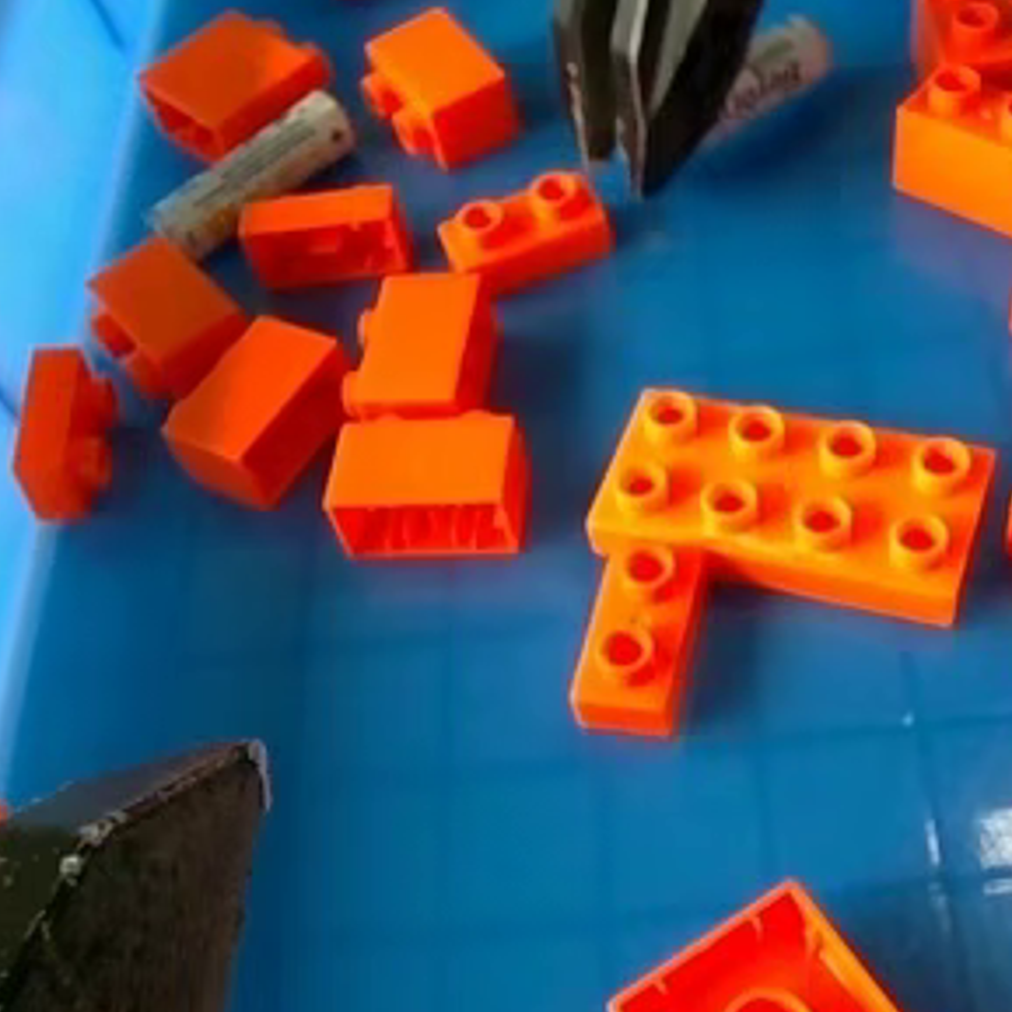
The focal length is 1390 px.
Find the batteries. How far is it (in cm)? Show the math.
Pixel: (243, 183)
Endpoints: (167, 241), (342, 113)
Size in pixels = sqrt((342 - 167)**2 + (241 - 113)**2) = 217 px
Real size ~ 4.3 cm
Distance from the camera = focal length * real size / size in pixels = 1390 * 4.3 / 217 = 27.5 cm
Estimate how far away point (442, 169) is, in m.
0.273
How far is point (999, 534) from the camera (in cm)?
21.5
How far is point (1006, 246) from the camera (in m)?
0.246
